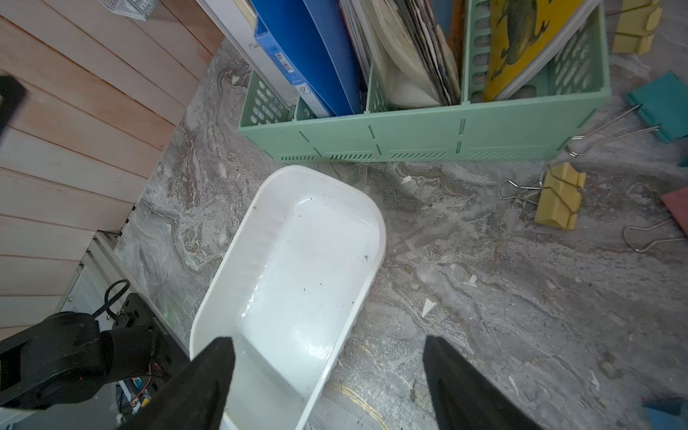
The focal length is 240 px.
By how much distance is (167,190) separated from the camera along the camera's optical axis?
46.3 cm

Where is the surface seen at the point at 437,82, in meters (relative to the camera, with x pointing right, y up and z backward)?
(0.100, 0.112, -0.223)

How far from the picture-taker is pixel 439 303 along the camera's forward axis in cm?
24.0

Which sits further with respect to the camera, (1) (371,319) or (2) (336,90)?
(1) (371,319)

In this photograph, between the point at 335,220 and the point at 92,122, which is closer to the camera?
the point at 335,220

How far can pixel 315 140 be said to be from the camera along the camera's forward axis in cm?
28.2

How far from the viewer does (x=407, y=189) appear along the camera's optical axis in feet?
0.920

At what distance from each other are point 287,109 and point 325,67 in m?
0.158

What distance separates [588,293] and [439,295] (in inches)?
4.53

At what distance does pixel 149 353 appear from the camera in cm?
35.0

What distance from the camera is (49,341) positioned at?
0.265m

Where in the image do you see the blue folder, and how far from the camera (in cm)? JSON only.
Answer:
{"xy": [297, 48], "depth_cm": 19.4}

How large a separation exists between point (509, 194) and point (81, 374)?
492 mm

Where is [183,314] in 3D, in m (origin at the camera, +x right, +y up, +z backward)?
(-0.227, -0.148, -0.374)

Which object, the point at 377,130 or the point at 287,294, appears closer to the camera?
the point at 377,130

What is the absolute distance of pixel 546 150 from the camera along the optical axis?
0.721ft

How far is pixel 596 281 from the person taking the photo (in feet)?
0.658

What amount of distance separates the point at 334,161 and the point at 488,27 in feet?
0.754
